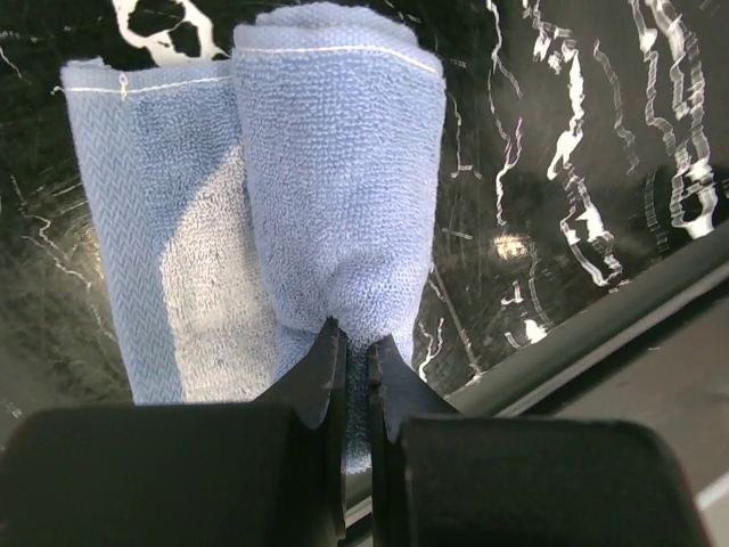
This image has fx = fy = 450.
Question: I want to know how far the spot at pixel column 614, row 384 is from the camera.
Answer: Around 23.1 cm.

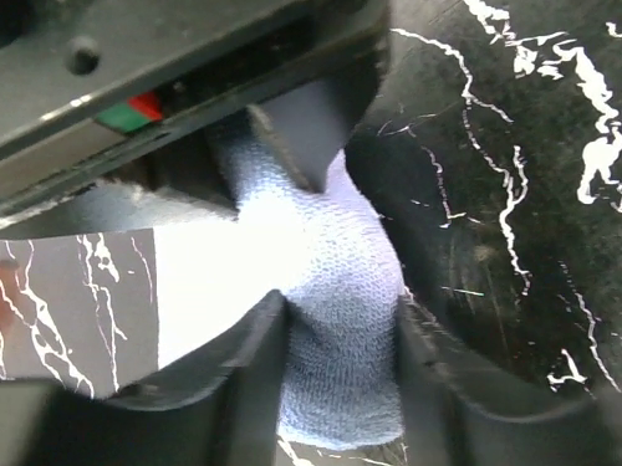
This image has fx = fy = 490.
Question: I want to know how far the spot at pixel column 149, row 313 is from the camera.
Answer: Around 25.3 cm.

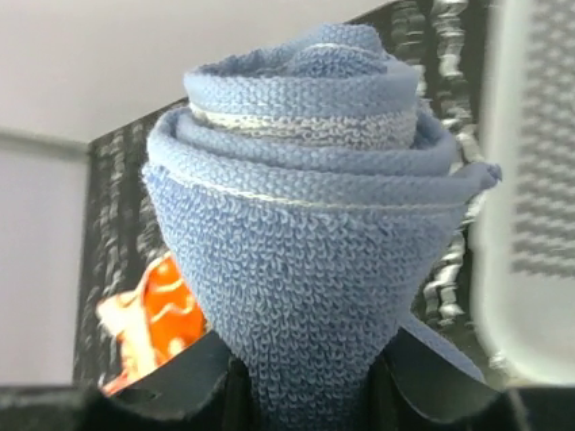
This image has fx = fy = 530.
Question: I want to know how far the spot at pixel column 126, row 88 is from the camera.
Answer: Around 72.5 cm.

